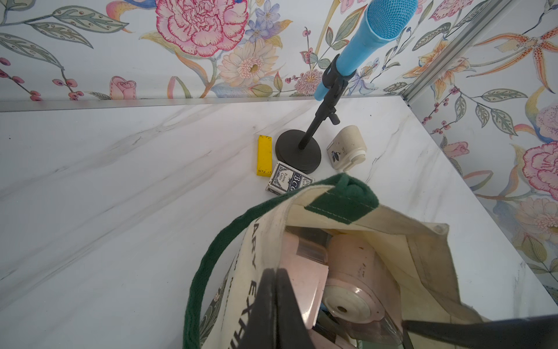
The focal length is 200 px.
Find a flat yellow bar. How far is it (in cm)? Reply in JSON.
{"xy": [265, 154], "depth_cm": 41.6}
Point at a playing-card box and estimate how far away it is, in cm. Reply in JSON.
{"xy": [288, 179], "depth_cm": 39.6}
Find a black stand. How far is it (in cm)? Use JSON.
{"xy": [298, 151], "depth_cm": 44.2}
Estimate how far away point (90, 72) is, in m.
0.361
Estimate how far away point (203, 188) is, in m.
0.359
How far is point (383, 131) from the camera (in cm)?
59.4
